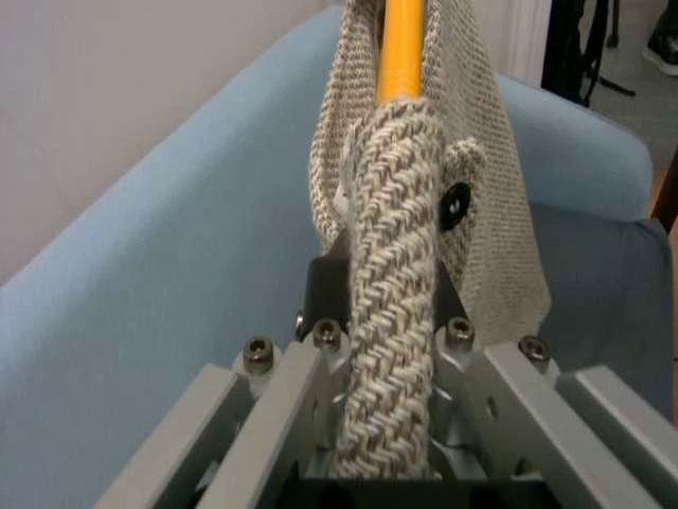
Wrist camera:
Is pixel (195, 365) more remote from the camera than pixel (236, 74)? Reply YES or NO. NO.
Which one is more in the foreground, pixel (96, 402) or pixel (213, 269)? Pixel (96, 402).
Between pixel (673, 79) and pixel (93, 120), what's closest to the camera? Pixel (93, 120).
